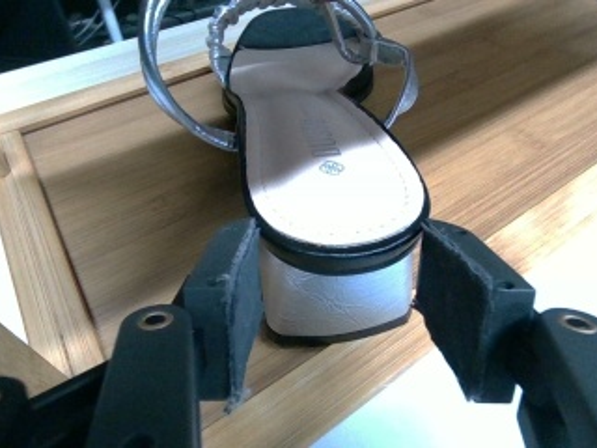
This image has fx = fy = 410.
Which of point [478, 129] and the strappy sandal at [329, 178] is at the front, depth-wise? The strappy sandal at [329, 178].
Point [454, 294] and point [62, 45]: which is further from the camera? Point [62, 45].
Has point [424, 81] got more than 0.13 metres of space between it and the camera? Yes.
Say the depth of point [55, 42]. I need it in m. 1.072 metres.
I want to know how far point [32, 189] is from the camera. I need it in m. 0.191 metres.
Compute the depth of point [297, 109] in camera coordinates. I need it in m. 0.173 metres.
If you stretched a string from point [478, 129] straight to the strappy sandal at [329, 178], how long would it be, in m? 0.139 metres.
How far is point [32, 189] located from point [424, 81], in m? 0.227 metres.
